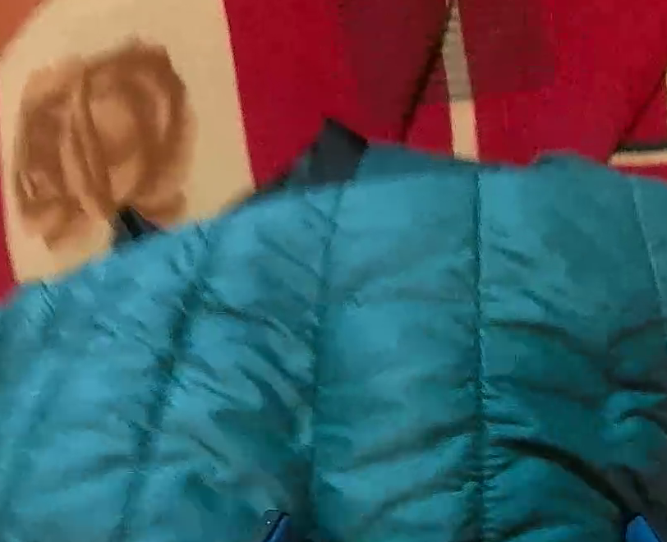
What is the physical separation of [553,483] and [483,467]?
0.017 metres

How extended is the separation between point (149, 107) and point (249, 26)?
3.32 inches

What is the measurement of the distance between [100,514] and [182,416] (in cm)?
3.7

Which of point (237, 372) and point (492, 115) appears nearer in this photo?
point (237, 372)

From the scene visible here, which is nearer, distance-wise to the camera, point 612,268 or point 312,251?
point 612,268

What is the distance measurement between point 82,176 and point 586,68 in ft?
1.094

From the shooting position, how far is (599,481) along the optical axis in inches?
3.77

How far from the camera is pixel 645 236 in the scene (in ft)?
0.449

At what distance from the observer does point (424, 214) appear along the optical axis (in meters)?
0.167

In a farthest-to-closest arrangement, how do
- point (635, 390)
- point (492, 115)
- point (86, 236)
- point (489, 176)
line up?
point (86, 236), point (492, 115), point (489, 176), point (635, 390)

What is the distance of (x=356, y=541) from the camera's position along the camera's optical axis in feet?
0.347

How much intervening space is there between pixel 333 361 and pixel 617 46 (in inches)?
8.51

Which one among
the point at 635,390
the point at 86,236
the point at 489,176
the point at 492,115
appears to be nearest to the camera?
the point at 635,390

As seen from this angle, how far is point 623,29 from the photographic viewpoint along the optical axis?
214 mm

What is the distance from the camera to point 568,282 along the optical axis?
132 mm

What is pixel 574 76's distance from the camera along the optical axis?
0.228m

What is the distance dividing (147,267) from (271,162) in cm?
11.7

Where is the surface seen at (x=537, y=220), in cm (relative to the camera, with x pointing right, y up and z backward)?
(6.2, 1.7, -15.0)

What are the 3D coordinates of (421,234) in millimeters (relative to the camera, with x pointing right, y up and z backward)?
(28, 12, -161)

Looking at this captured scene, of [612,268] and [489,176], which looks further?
[489,176]

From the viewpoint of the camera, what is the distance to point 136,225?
314 mm

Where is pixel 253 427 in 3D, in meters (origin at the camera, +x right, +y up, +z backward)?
(-0.023, -0.041, -0.133)

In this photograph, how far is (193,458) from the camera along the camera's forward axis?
12.7cm
